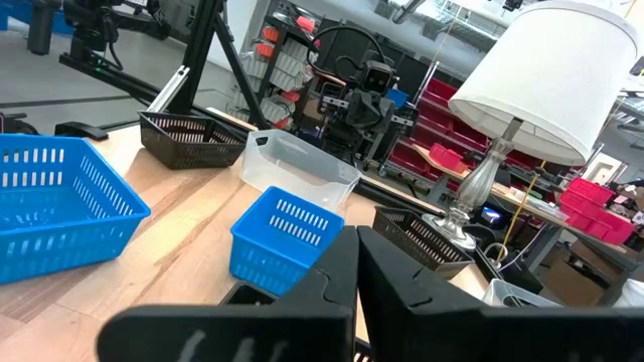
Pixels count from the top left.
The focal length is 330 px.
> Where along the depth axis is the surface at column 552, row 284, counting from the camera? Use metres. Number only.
3.32
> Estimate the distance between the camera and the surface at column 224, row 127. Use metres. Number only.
0.62
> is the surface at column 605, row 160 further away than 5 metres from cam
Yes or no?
No.
